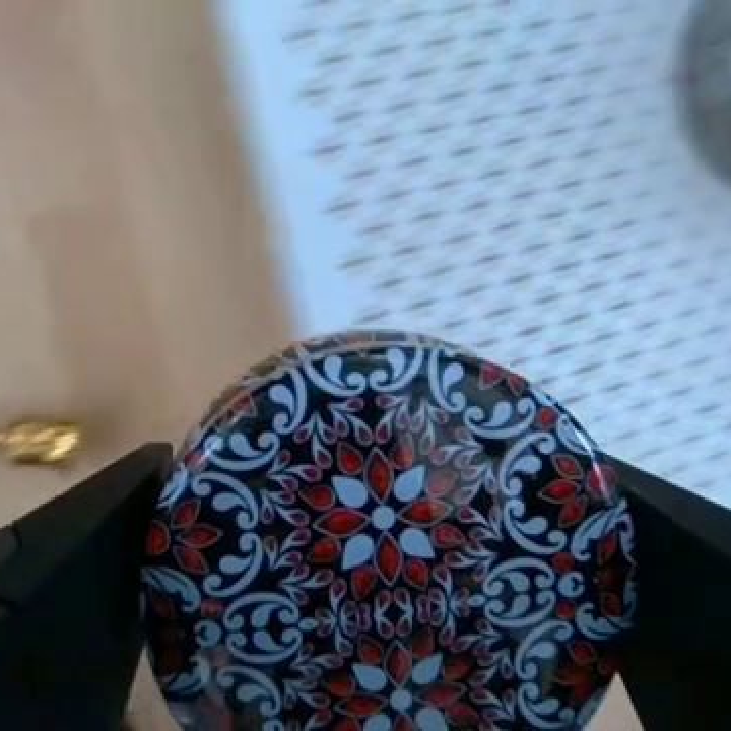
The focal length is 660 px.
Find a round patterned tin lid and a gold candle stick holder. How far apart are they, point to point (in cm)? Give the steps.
Round patterned tin lid: pixel (388, 581), depth ≈ 8.1 cm
Gold candle stick holder: pixel (37, 439), depth ≈ 31.1 cm
Gap across the image ≈ 14.0 cm
Depth gap = 31.1 − 8.1 = 23.0 cm
Total distance = √(gap across the image² + depth gap²) = √(14.0² + 23.0²) = 26.9 cm
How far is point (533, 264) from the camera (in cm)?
19.4
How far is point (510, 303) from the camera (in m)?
0.19
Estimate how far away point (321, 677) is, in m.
0.08
